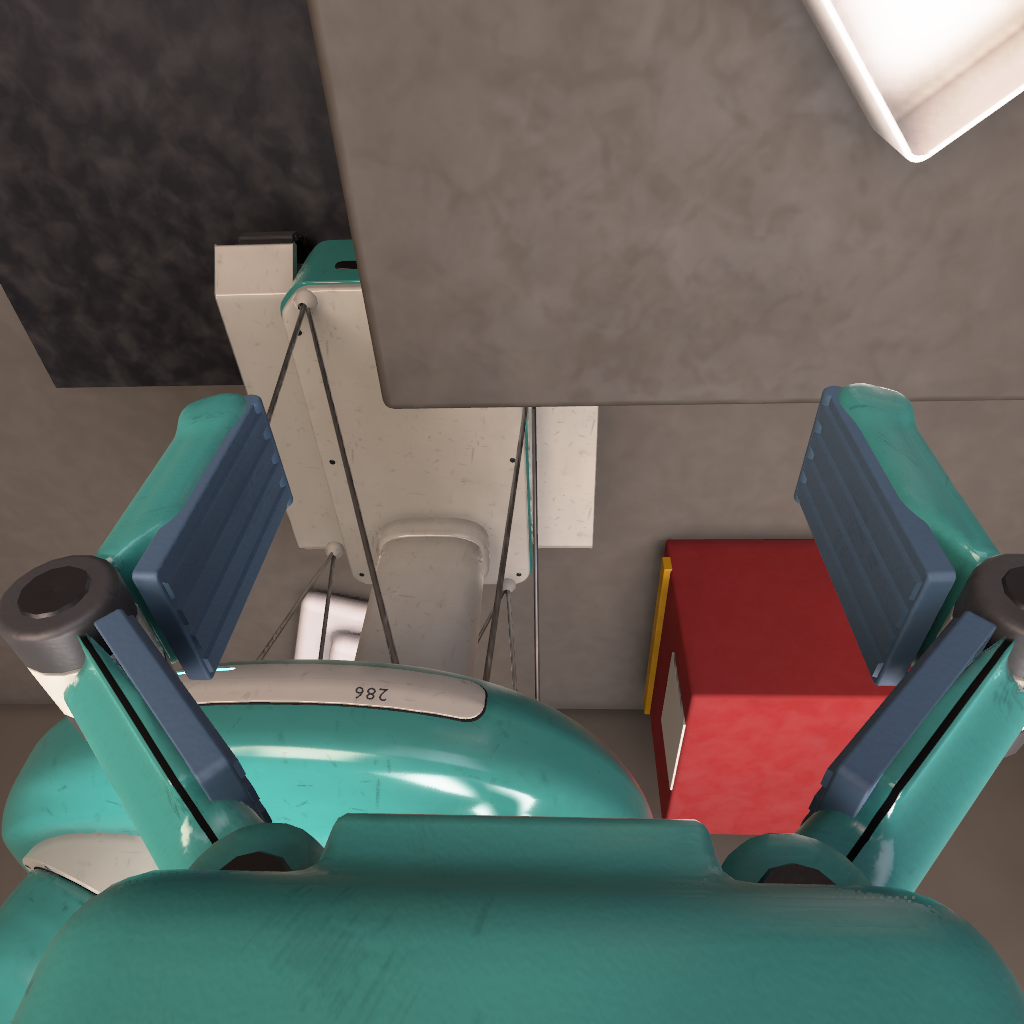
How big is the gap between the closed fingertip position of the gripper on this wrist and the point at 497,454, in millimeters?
899

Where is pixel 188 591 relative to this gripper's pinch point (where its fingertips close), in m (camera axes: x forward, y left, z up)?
(-0.030, 0.051, -0.024)

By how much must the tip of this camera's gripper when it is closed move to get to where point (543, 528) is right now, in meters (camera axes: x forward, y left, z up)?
(1.076, -0.047, -0.040)

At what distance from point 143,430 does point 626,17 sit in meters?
1.134

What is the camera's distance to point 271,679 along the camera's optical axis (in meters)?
0.510

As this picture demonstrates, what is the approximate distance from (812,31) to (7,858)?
2028 millimetres

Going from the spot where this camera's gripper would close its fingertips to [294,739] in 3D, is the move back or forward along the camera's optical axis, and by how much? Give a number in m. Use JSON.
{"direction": "forward", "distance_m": 0.343}

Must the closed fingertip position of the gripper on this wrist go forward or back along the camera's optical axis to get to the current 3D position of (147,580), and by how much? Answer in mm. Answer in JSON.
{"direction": "back", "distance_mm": 37}

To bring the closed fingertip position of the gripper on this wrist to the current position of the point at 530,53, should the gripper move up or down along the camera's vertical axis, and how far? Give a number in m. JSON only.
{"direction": "up", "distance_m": 0.266}

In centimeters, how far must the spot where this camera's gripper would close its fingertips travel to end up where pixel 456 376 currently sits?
48.2

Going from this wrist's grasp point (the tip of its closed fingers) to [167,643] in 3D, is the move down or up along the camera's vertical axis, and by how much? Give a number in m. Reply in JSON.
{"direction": "down", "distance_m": 0.033}

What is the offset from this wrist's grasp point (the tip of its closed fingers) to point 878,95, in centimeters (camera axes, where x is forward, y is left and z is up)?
(26.4, -19.4, 21.3)

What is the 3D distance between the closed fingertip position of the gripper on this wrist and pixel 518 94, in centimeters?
41.3

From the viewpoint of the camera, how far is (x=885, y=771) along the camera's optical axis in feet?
0.241

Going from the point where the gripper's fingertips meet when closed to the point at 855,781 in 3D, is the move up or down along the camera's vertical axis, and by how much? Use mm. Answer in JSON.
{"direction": "down", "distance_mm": 39}

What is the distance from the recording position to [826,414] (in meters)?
0.122

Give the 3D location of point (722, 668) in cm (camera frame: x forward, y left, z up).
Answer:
(120.0, -34.1, -25.4)

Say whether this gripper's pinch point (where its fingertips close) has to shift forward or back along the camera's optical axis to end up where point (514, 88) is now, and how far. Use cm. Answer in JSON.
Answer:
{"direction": "forward", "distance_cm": 32.7}

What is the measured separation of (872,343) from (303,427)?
78.5 cm

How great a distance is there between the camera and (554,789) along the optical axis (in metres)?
0.503
